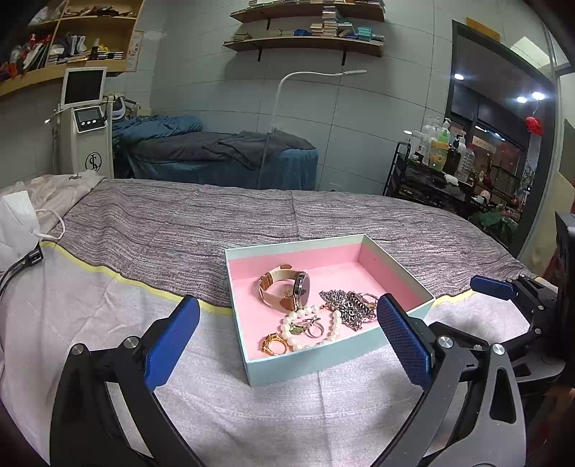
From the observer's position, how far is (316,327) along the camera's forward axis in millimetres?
217

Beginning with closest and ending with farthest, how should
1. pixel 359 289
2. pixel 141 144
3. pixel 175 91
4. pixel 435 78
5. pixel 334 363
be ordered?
pixel 334 363 → pixel 359 289 → pixel 435 78 → pixel 141 144 → pixel 175 91

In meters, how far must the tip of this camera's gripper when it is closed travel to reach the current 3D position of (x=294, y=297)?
0.095

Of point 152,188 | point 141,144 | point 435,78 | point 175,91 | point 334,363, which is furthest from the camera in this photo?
point 175,91

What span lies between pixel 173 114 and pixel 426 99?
236.7cm

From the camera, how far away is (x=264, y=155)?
93.2 centimetres

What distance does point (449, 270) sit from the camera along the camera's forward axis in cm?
30.3

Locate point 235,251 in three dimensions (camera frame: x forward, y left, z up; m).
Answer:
(0.254, 0.060, -0.023)

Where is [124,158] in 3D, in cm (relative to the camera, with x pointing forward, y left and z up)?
(129.3, 125.2, 56.5)

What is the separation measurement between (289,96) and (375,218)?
53.27 inches

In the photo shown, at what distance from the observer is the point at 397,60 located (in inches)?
38.16

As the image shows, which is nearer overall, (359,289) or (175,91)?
(359,289)

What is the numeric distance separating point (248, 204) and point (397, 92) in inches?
50.81

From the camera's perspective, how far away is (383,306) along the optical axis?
0.333ft

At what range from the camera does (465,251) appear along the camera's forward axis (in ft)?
1.262

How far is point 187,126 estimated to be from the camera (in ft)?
5.163

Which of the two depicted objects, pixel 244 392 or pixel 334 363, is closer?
pixel 244 392

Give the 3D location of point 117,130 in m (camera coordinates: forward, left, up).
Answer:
(1.171, 1.277, 0.767)

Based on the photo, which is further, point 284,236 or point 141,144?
point 141,144

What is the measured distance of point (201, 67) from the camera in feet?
5.207

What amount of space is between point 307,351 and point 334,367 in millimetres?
58

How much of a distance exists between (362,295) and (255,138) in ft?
3.052

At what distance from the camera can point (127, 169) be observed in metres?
1.334

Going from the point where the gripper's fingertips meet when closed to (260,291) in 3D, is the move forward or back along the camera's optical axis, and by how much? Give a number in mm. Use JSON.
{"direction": "forward", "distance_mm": 111}

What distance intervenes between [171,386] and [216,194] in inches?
17.24

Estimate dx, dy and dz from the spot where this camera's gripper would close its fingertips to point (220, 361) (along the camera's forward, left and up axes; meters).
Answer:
(0.035, 0.059, -0.080)

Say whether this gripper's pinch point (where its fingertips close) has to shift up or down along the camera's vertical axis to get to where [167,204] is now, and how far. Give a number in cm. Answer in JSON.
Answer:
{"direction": "up", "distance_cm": 9.2}
